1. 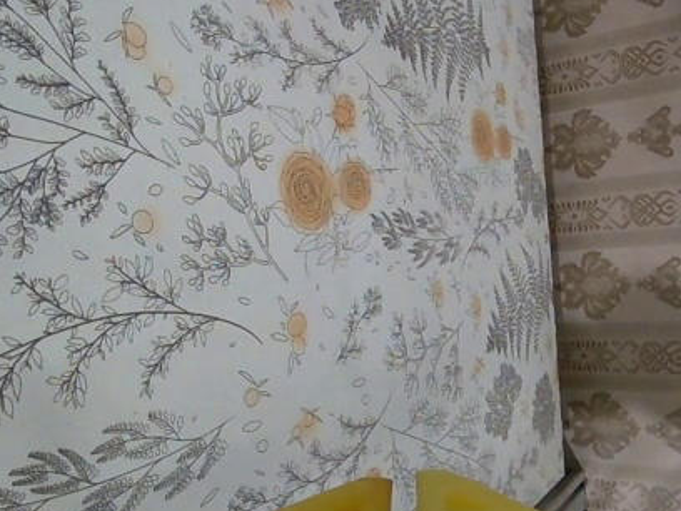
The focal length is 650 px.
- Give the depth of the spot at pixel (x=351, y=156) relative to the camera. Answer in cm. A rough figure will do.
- approximately 35 cm
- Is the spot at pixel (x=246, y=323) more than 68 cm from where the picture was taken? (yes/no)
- no
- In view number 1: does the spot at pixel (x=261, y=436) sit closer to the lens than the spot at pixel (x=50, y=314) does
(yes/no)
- no
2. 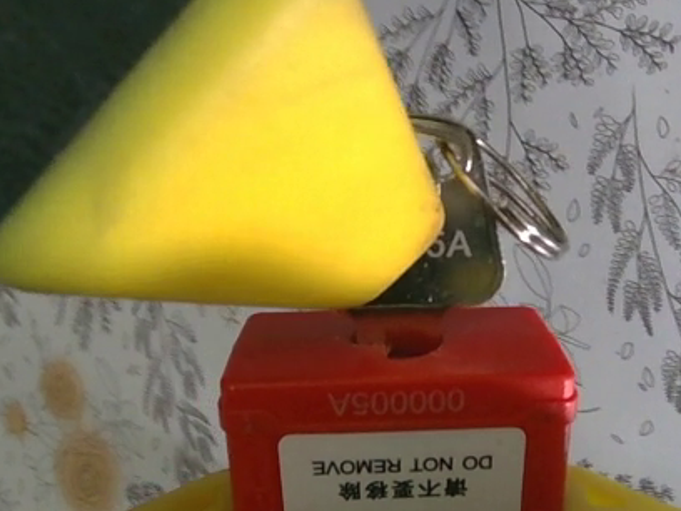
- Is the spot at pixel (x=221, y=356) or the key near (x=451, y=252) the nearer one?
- the key near (x=451, y=252)
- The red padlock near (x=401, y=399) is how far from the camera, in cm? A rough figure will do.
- approximately 7 cm
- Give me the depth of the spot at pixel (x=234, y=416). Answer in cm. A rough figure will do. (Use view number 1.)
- approximately 28 cm
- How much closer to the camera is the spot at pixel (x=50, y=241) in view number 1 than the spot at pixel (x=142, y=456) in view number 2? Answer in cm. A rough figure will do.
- 8 cm
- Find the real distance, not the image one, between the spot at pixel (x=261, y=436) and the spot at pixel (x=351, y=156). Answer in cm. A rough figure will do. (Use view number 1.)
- approximately 15 cm
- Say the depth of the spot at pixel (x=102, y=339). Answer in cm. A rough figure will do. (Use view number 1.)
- approximately 23 cm
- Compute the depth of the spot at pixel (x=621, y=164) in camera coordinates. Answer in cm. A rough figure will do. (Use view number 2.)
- approximately 20 cm
